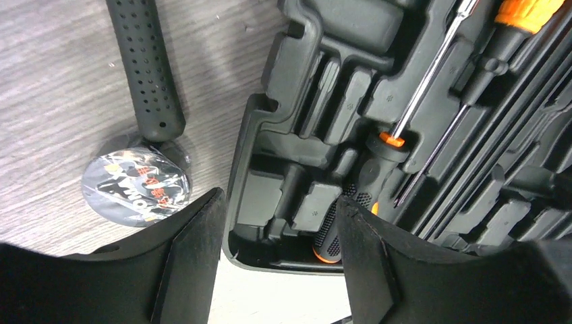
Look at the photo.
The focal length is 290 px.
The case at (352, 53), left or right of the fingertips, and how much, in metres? right by 0.035 metres
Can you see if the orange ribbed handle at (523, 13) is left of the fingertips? no
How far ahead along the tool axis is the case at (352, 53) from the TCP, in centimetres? 4.5 centimetres
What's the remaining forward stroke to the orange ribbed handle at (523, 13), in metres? 0.064 metres
